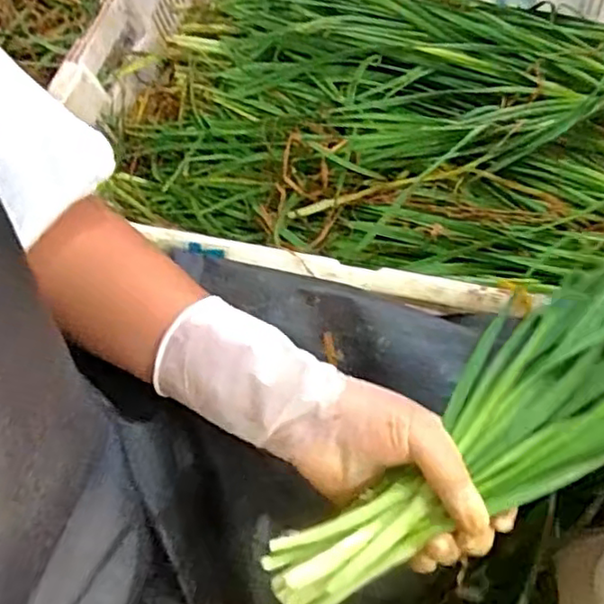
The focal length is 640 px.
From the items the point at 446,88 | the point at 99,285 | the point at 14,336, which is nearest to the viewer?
the point at 14,336

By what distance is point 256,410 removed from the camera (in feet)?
1.228

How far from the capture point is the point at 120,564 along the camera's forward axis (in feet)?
1.233

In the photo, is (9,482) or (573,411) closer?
(9,482)

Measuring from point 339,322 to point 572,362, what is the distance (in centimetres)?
16.1

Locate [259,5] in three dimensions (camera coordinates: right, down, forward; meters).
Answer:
(-0.044, -0.330, 0.692)

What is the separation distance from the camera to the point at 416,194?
2.040 ft

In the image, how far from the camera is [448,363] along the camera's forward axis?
0.424 m

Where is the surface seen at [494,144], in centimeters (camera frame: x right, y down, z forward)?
(19.9, -16.2, 61.7)

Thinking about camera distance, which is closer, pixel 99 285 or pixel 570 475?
pixel 570 475

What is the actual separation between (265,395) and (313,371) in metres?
0.030

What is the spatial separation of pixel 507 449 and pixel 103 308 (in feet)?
0.816

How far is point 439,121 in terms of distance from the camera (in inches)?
24.72

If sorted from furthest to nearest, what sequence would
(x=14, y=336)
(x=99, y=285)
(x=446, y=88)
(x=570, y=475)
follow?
1. (x=446, y=88)
2. (x=99, y=285)
3. (x=570, y=475)
4. (x=14, y=336)

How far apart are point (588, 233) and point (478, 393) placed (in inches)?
11.83

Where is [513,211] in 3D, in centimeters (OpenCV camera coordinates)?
(21.5, -9.1, 61.1)

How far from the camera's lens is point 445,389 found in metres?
0.424

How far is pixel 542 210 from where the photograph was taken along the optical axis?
0.615 metres

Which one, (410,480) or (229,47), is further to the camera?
(229,47)

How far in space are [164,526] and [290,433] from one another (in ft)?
0.355

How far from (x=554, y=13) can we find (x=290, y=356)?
21.52 inches

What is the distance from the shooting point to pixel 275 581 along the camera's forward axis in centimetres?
35.4

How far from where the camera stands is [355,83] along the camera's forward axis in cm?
64.1
